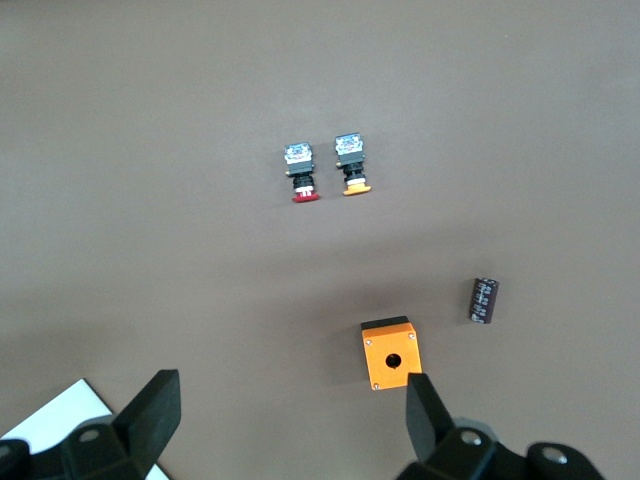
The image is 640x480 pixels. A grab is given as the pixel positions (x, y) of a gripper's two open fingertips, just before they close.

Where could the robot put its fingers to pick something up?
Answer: [[481, 325], [493, 271]]

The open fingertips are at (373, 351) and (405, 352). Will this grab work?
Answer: No

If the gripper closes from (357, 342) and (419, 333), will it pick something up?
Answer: Yes

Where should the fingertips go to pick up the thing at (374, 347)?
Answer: [[359, 356], [421, 346]]

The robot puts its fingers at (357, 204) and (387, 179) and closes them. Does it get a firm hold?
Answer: No

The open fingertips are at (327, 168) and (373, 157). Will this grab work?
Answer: Yes

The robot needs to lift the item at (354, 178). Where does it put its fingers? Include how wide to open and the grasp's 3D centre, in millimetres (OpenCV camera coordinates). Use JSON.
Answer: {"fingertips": [[330, 168], [370, 160]], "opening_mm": 57, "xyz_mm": [40, -108, 546]}

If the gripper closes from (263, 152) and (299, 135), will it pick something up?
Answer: No

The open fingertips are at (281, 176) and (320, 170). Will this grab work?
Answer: Yes

